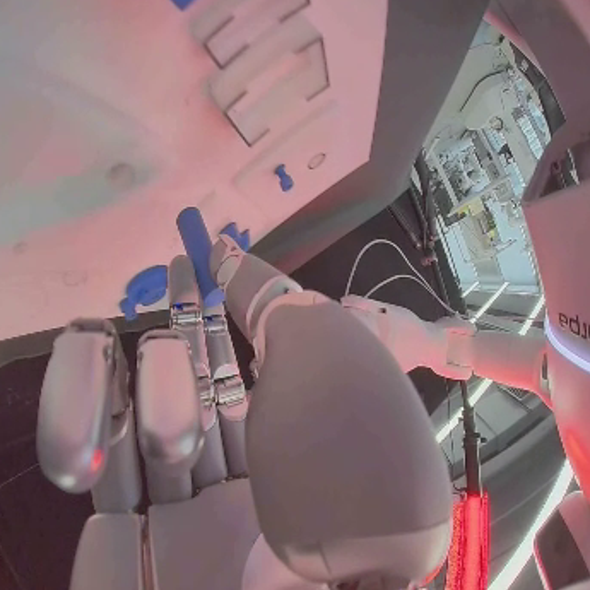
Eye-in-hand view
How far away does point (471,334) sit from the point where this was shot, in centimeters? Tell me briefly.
The z-distance from the camera to point (471,334) is 44.4 centimeters.
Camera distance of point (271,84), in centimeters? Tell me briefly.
The depth of point (271,84) is 12.1 centimeters.
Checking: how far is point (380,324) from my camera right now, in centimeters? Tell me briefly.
Point (380,324) lies at roughly 39.3 centimeters from the camera.
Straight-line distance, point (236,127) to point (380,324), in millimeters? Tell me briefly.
Straight-line distance, point (236,127) to point (380,324): 342 millimeters.
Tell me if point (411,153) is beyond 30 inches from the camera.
No
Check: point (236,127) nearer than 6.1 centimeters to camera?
No
